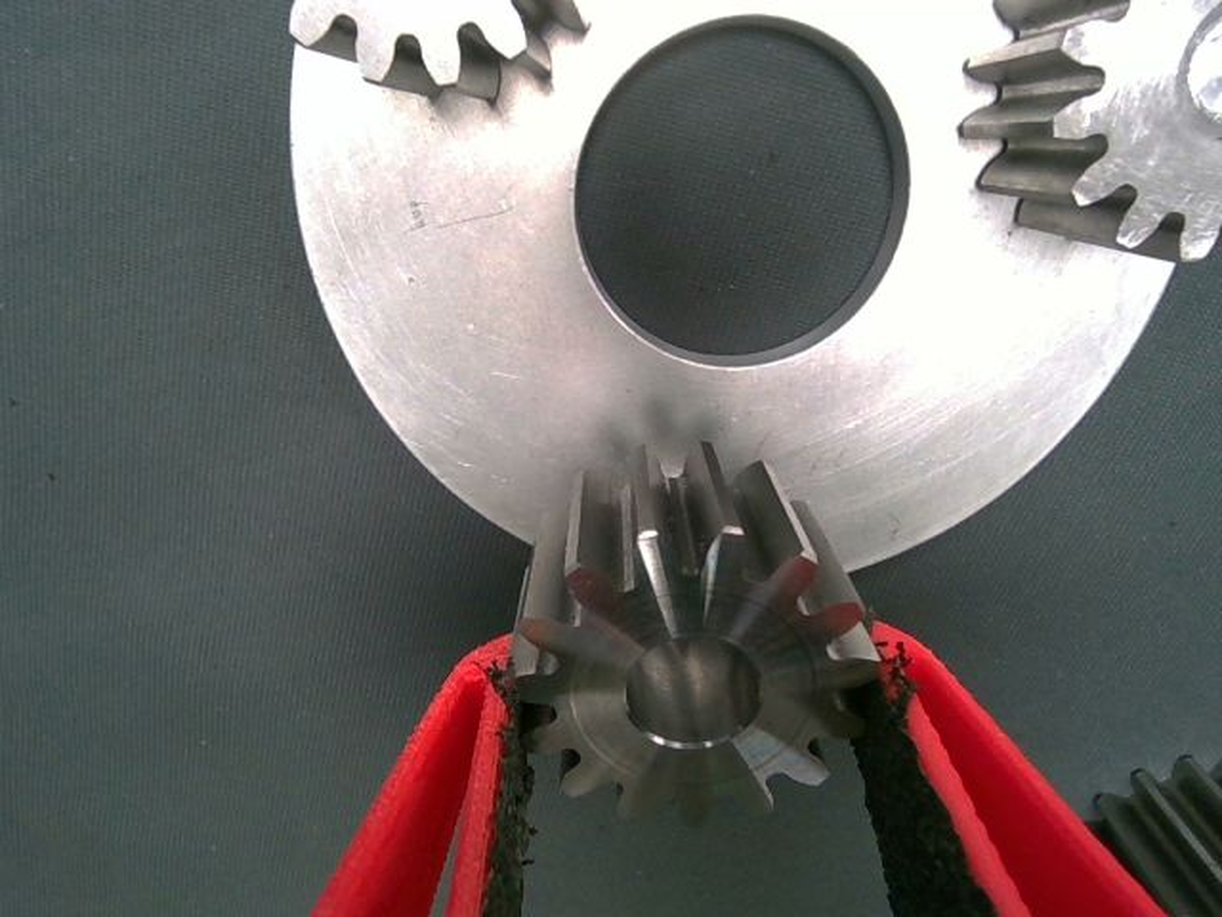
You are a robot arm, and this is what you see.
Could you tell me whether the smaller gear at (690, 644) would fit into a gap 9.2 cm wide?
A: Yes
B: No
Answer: A: Yes
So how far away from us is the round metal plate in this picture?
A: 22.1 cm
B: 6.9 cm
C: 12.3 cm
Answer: C: 12.3 cm
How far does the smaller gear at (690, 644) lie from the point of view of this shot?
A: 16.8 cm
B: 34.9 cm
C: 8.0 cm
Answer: C: 8.0 cm
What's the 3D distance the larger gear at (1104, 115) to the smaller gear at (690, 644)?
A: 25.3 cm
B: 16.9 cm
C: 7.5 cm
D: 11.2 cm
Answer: C: 7.5 cm
